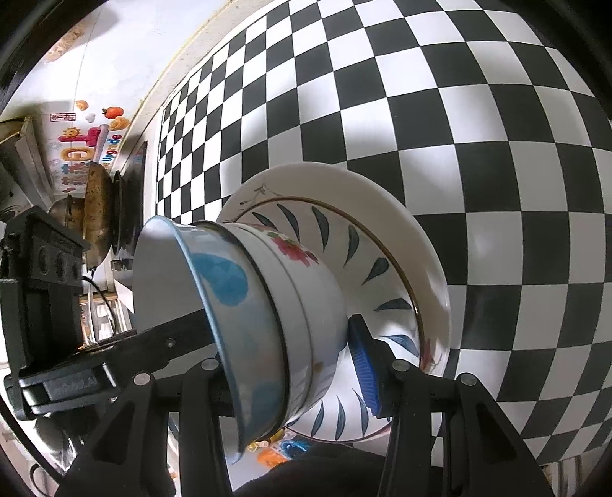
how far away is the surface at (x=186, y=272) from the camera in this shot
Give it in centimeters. The surface at (x=186, y=272) sits 13.5 centimeters from the camera.
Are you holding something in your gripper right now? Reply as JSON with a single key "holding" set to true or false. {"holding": true}
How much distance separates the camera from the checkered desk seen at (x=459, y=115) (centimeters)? The checkered desk seen at (x=459, y=115) is at a depth of 10.4 centimeters.
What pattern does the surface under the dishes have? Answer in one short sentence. It has a black and white checkered pattern.
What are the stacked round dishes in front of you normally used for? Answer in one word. Eating
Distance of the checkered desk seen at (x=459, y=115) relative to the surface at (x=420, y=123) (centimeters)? The straight-line distance between the surface at (x=420, y=123) and the checkered desk seen at (x=459, y=115) is 2.8 centimeters.
